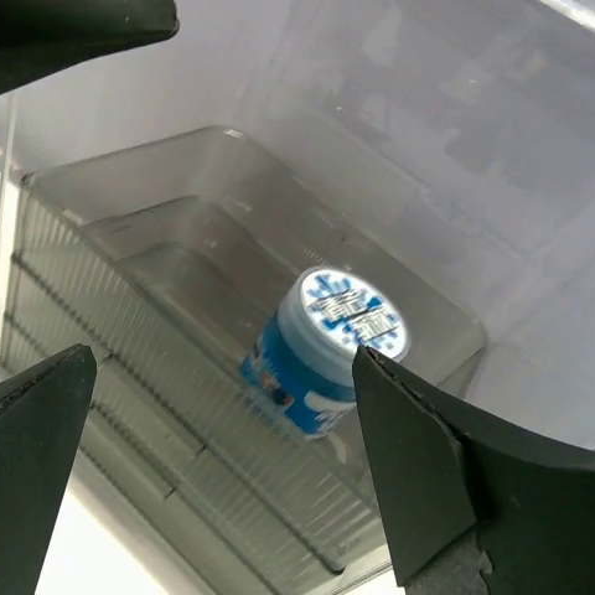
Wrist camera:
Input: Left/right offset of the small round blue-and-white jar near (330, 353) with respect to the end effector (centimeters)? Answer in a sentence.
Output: The left/right gap between the gripper fingers and the small round blue-and-white jar near (330, 353) measures 4.6 centimeters to the right.
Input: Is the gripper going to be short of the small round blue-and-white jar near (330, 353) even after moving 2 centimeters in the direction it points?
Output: yep
